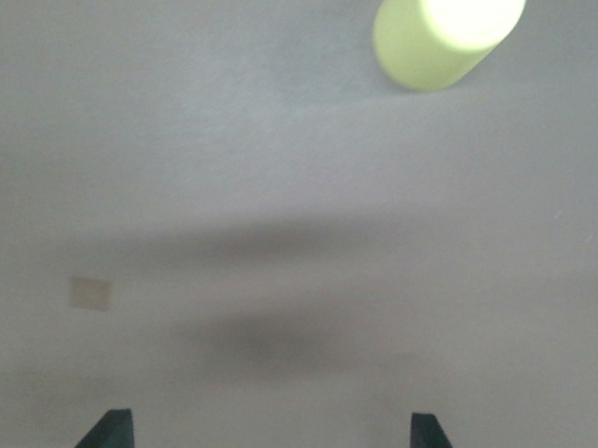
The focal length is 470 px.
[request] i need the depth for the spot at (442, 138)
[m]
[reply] about 0.341m
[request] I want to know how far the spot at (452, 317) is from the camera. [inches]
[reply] about 14.1in
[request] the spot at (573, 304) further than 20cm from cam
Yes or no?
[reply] yes
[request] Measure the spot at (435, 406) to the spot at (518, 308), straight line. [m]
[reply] about 0.101m
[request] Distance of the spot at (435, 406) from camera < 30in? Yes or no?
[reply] yes
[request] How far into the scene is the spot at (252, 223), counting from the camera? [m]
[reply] about 0.344m
